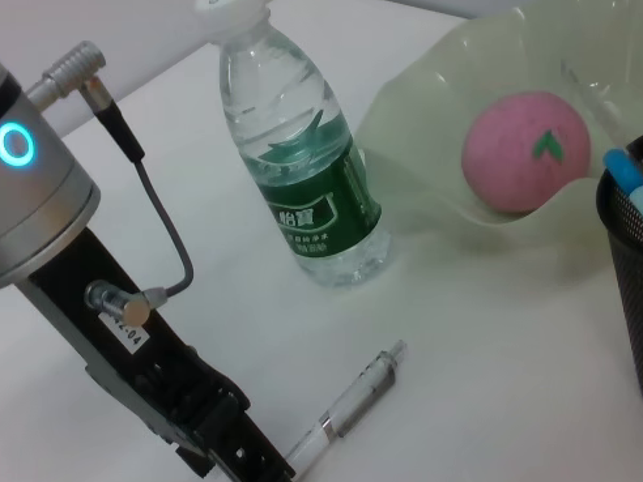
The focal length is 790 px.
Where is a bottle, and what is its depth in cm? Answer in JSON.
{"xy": [286, 126], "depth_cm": 39.8}
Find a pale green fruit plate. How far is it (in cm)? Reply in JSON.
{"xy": [633, 41], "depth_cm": 47.0}
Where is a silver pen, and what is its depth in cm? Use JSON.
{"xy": [377, 378], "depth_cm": 39.4}
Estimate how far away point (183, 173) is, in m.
0.653
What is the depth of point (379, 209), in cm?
45.4
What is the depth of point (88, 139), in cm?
78.3
